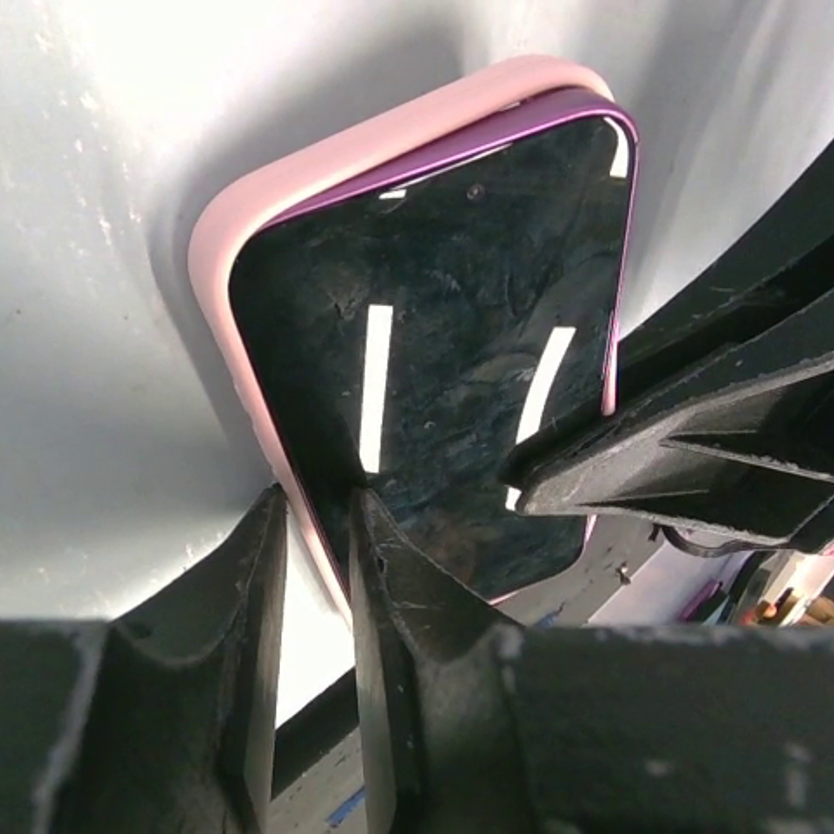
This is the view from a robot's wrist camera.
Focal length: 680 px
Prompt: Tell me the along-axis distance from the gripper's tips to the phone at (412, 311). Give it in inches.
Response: 0.3 in

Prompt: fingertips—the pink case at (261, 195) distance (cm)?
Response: 7.3 cm

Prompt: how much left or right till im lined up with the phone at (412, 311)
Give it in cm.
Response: right: 1.7 cm

